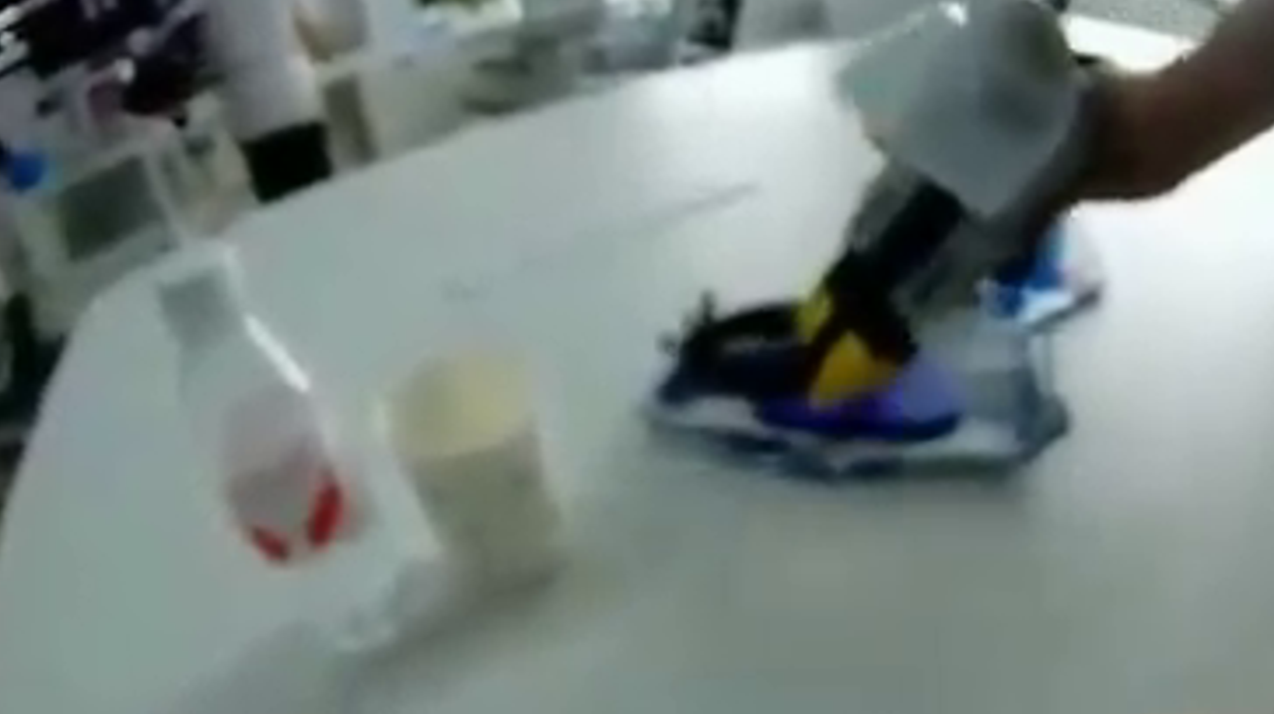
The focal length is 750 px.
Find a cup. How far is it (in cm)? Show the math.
Pixel: (456, 421)
Edge pixels: (447, 355), (497, 584)
Size in the image = sqrt((497 - 447)**2 + (584 - 355)**2) = 234 px
True size ~ 10.1 cm
Distance = focal length * true size / size in the image = 750 * 10.1 / 234 = 32.4 cm
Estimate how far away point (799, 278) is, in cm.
51.5
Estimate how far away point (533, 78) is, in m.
2.672
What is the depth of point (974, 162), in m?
0.232
